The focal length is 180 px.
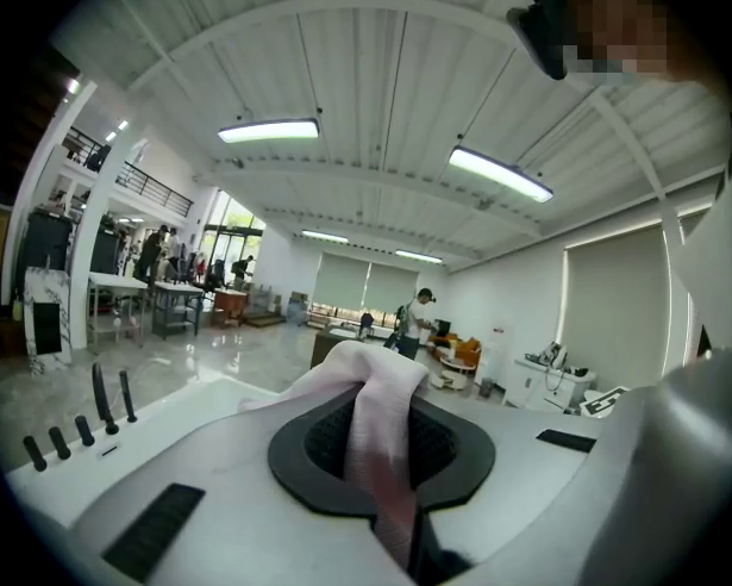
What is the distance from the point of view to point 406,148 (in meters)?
1.68

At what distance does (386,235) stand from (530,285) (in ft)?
10.25

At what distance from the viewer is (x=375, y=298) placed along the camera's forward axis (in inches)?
189.93

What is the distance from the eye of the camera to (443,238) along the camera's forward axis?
3.85 metres

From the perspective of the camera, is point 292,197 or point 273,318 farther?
point 273,318

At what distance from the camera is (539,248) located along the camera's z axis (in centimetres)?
237.4

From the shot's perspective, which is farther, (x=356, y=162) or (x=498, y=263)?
(x=498, y=263)

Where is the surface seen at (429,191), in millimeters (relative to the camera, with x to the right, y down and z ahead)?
(815, -1340, 2112)

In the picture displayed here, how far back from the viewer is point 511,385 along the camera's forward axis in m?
1.96

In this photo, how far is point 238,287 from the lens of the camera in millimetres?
4439

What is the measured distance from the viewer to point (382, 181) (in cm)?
212.1

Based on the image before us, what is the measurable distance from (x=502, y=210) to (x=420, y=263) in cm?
285.3

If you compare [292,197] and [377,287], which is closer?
[292,197]

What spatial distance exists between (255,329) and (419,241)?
14.181 ft

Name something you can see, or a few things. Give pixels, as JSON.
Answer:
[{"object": "cloth", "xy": [376, 403]}]

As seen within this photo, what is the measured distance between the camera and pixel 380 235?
4.07 m

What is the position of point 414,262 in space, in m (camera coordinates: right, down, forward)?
(1.355, -0.850, 4.887)

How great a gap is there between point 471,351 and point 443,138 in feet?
12.65
